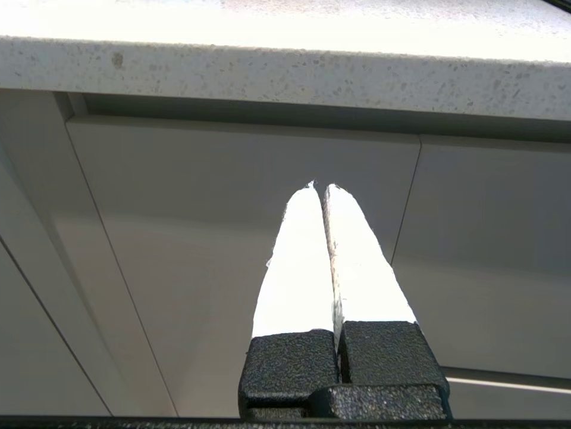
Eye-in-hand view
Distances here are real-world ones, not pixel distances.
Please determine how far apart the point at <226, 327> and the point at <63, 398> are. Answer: They're about 23.0 centimeters apart.
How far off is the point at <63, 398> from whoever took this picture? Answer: Depth: 49.2 centimeters.
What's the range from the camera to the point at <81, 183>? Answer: About 36.9 centimeters.
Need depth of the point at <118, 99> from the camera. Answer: Maybe 33.1 centimeters.
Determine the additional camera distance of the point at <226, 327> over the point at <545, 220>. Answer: My estimate is 16.4 centimeters.
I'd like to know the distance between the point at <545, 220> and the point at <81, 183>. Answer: About 43.4 centimeters apart.
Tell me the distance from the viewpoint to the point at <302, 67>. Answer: The camera is 26.6 centimeters from the point at <302, 67>.
